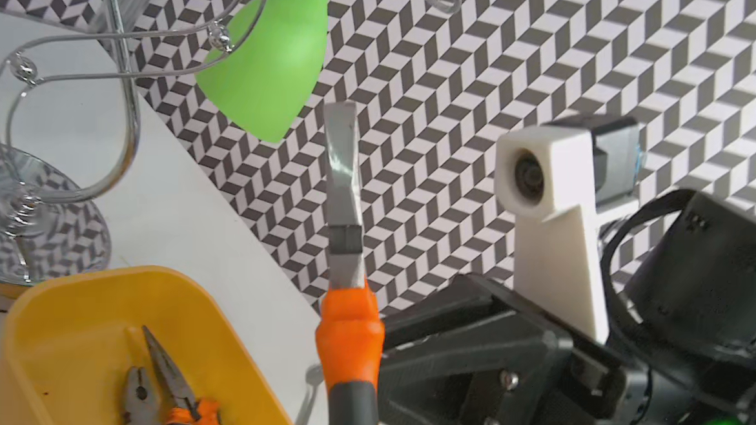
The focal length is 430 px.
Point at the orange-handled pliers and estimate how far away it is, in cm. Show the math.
Location: (351, 328)
Endpoints: (320, 359), (379, 359)
Span in pixels = 379 - 320 = 59 px
Actual span ≈ 1.8 cm
Distance from the camera = focal length * actual span / span in pixels = 430 * 1.8 / 59 = 13.1 cm
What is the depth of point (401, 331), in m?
0.189
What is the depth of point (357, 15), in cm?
58.3
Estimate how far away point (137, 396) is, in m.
0.326
